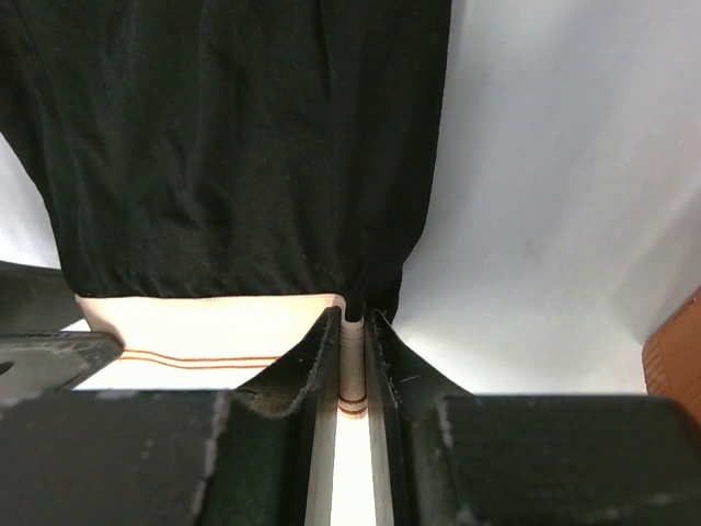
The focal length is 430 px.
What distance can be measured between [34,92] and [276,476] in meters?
0.19

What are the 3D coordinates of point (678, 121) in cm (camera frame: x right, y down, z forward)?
(8.0, -3.5, 10.6)

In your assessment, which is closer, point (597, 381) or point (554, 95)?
point (554, 95)

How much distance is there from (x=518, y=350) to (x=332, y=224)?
8.0 cm

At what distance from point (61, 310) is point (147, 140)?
11.4 centimetres

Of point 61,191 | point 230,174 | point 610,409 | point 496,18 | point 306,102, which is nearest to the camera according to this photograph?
point 610,409

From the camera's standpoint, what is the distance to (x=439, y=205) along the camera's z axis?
14.2cm

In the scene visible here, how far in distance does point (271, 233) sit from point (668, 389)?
126mm

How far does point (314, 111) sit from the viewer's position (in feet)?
0.43

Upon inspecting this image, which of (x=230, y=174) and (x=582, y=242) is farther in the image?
(x=230, y=174)

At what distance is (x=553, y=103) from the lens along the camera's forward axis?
0.380 feet

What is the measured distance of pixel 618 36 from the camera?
104 millimetres

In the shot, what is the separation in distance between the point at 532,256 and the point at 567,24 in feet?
0.21

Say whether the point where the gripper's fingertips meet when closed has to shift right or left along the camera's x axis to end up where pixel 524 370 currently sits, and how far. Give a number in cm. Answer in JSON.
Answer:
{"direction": "right", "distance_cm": 6.3}

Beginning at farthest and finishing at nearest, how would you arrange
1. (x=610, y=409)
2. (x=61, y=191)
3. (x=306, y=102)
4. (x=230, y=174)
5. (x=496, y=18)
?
(x=61, y=191)
(x=230, y=174)
(x=306, y=102)
(x=496, y=18)
(x=610, y=409)

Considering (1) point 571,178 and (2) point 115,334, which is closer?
(1) point 571,178

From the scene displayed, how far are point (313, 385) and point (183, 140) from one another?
0.12 m

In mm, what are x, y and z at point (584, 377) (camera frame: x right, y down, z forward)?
(79, 39, 147)

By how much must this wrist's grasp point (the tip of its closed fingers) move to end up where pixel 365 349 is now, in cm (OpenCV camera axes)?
(0.5, 1.0, -1.2)

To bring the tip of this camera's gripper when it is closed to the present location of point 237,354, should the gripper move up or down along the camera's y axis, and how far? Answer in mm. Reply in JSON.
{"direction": "down", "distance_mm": 24}

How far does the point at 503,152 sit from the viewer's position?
0.13m

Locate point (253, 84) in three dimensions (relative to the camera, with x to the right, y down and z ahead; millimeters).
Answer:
(-32, -56, 135)

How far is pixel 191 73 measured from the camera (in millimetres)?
144

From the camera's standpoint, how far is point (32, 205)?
24.0cm

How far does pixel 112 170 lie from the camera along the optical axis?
0.17 meters

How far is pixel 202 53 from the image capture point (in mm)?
135

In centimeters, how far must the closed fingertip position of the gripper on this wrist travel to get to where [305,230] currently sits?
3.3
